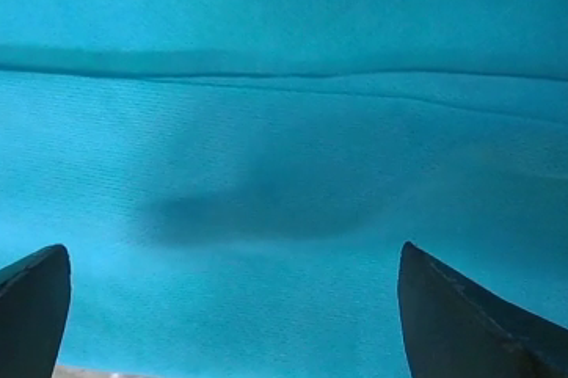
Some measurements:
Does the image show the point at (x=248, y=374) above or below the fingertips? below
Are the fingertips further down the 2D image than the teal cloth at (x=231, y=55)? yes
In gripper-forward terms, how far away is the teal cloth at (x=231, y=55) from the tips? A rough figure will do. 6 cm
